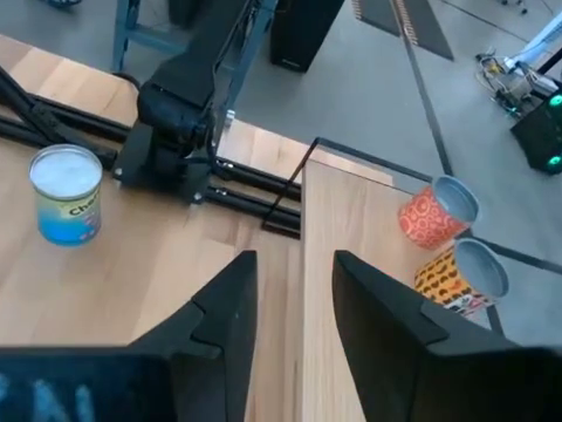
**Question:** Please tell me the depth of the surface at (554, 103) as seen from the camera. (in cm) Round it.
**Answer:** 317 centimetres.

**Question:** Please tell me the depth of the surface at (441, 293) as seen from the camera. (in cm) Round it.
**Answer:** 37 centimetres.

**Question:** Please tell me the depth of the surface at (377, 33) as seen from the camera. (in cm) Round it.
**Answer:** 357 centimetres.

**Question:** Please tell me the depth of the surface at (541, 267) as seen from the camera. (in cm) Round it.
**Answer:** 239 centimetres.

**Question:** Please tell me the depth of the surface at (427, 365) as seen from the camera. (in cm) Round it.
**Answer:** 6 centimetres.

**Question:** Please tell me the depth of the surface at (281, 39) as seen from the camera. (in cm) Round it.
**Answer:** 243 centimetres.

